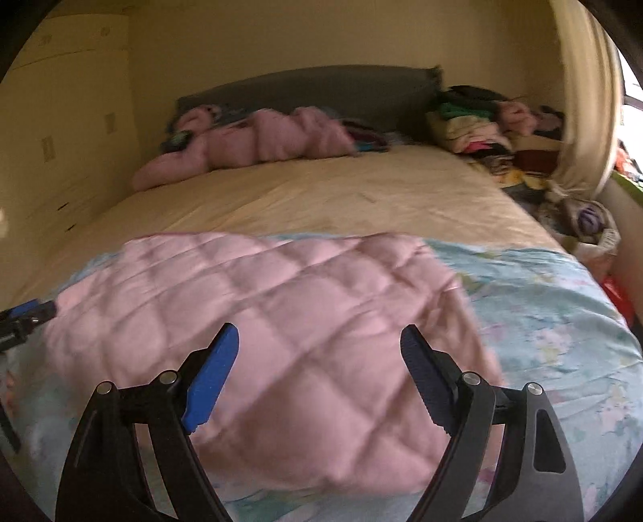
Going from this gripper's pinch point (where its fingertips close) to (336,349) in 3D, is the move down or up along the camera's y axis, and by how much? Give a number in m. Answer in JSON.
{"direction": "down", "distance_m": 0.024}

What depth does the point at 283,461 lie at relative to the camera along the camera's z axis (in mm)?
105

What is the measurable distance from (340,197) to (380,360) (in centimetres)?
53.8

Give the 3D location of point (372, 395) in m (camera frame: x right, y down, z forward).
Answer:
(0.033, 0.083, 0.138)

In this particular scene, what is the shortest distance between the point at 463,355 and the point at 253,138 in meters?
1.248

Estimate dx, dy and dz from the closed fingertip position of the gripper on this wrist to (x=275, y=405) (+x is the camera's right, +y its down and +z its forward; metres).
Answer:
(-0.028, 0.049, 0.000)

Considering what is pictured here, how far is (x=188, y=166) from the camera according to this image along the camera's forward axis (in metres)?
1.155

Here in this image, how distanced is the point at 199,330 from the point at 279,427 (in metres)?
0.099

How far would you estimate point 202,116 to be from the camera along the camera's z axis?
47.56 inches

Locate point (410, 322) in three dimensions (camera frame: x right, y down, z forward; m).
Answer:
(0.074, 0.048, 0.186)

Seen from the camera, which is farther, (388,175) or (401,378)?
(388,175)

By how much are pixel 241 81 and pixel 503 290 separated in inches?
84.58

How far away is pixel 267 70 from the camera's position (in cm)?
151.2

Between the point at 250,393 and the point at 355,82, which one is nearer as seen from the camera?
the point at 250,393

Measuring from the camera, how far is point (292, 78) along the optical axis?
1442mm

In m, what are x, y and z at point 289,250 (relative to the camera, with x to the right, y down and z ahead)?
(-0.033, -0.014, 0.266)

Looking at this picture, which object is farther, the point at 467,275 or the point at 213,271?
the point at 467,275

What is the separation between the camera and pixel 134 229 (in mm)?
671

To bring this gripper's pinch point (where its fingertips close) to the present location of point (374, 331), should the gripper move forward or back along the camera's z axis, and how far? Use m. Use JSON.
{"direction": "forward", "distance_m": 0.051}

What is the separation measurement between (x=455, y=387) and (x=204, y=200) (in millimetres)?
873

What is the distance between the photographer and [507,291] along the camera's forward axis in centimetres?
27.8

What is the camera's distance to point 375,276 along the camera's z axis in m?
0.231

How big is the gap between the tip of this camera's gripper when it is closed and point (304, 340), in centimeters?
4.8

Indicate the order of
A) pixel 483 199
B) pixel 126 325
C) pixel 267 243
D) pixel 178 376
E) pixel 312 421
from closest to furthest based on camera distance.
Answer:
pixel 178 376 → pixel 312 421 → pixel 126 325 → pixel 267 243 → pixel 483 199

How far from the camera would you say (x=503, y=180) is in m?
1.015

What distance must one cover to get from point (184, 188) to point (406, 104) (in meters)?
1.506

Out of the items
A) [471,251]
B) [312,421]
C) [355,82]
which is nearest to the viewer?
[312,421]
